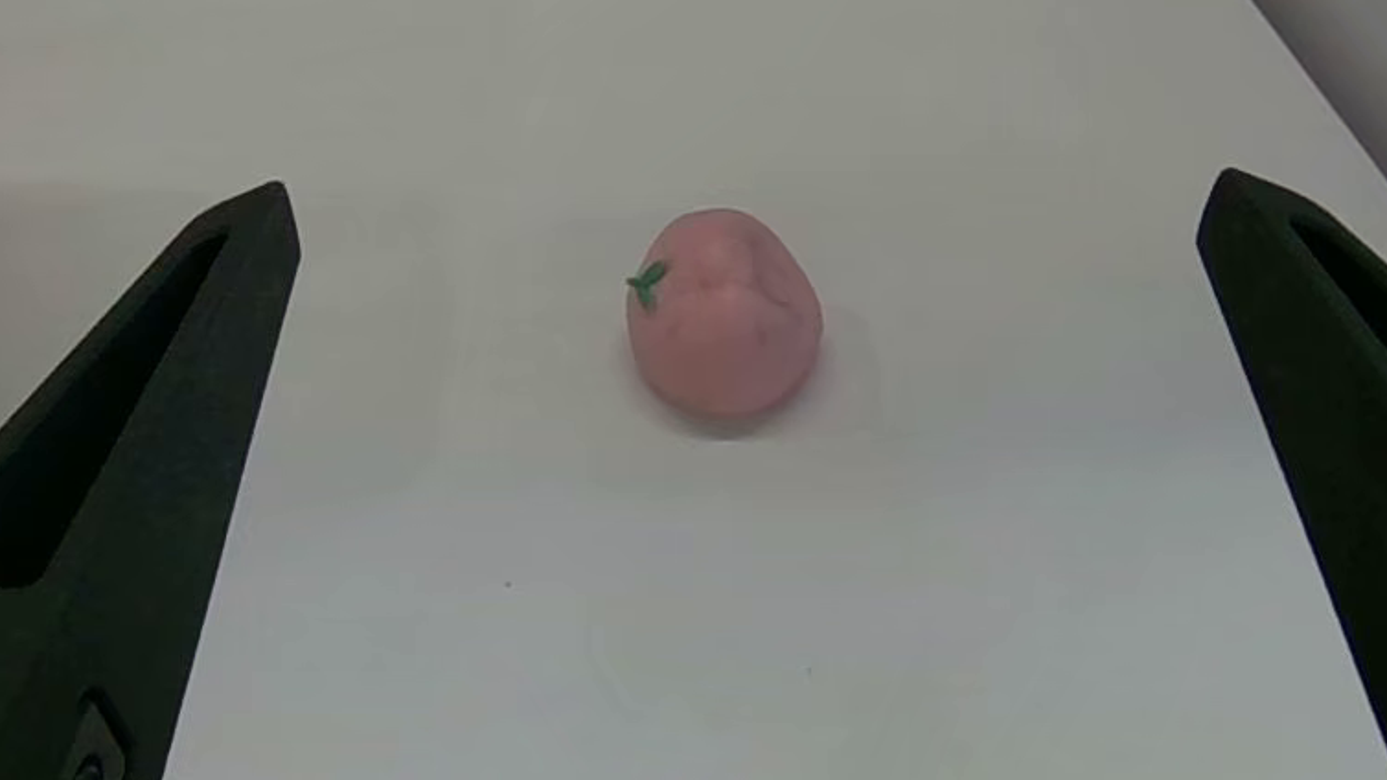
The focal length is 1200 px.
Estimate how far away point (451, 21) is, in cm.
68.5
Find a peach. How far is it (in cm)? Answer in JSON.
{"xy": [720, 297], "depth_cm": 44.2}
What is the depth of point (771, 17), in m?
0.684
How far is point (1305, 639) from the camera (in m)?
0.389
